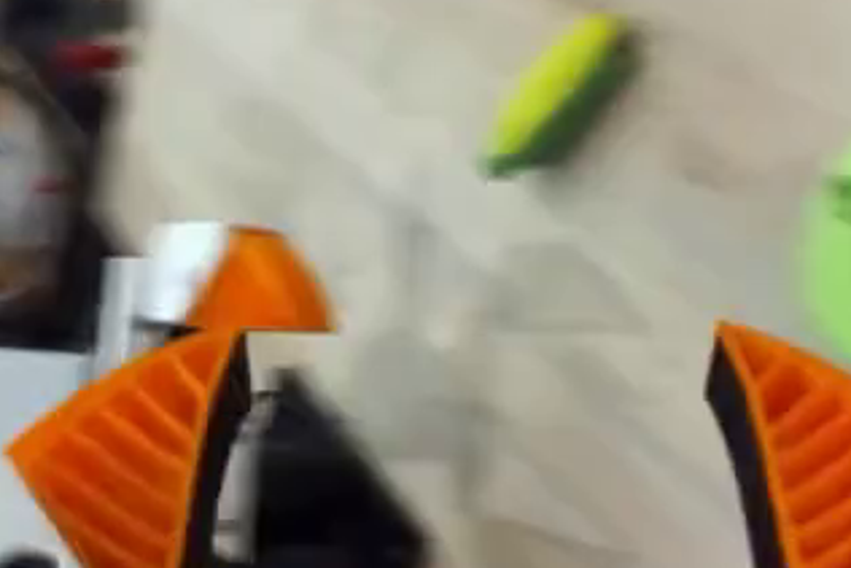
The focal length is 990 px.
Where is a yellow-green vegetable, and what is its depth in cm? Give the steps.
Location: (558, 92)
Opposite edges: (499, 177), (622, 16)
Apparent size = √((622 − 499)² + (177 − 16)²) = 203 px
Real size ≈ 9.2 cm
Distance from the camera = focal length × real size / apparent size = 990 × 9.2 / 203 = 44.9 cm
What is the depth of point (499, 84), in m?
0.518
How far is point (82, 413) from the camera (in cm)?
15.0
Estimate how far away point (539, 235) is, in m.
0.490
